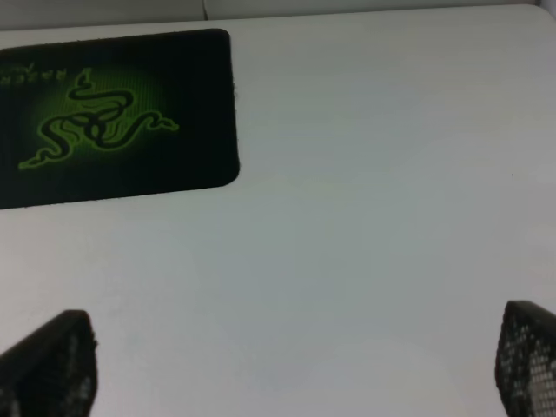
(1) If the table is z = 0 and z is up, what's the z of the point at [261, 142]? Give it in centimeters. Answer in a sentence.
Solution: It's 0.0 cm up.
